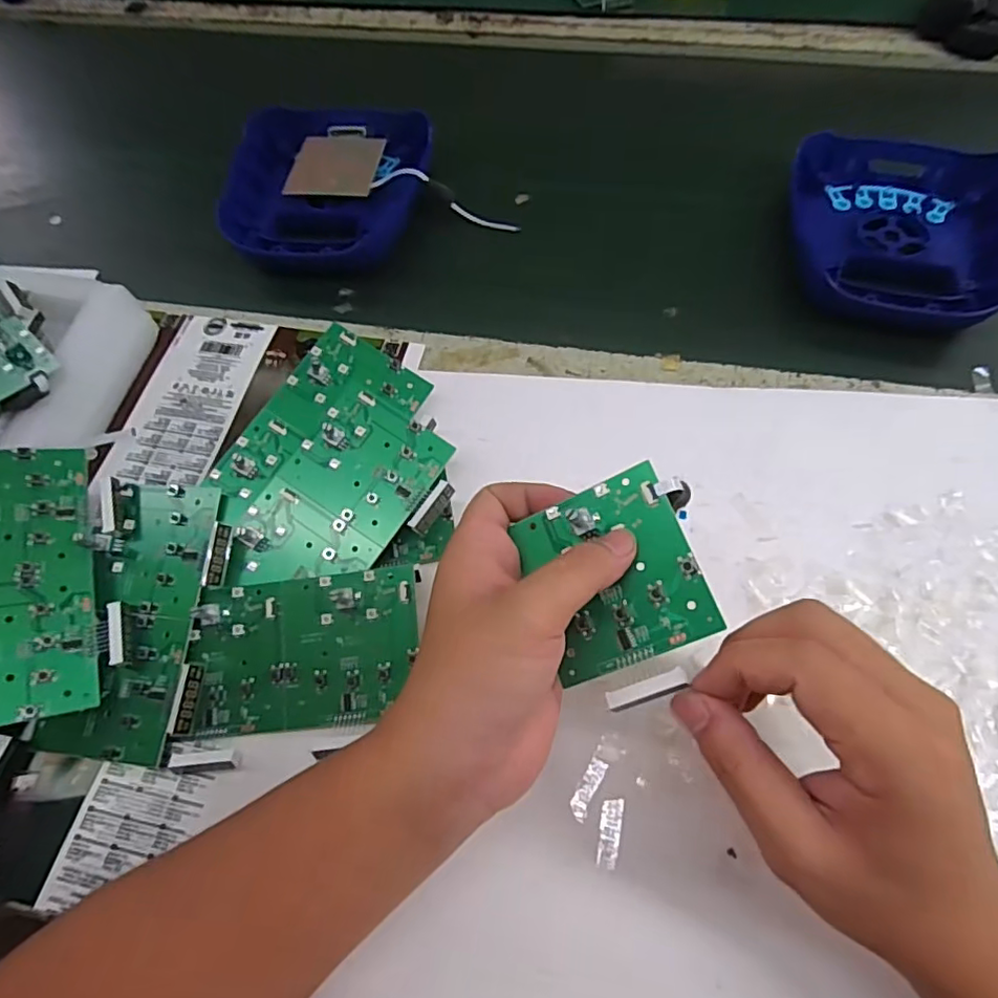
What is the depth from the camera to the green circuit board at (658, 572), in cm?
26.6
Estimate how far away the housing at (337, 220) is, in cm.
51.3
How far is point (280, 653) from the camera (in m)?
0.312
